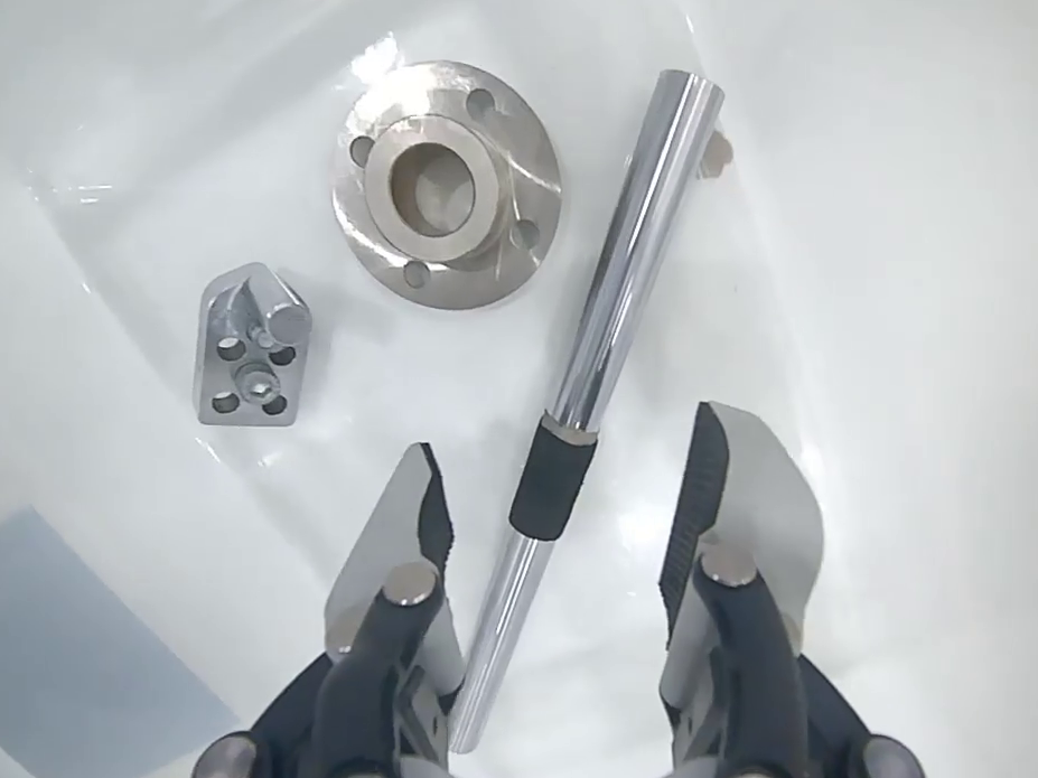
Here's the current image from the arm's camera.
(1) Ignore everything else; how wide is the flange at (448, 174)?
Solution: roughly 5.9 cm
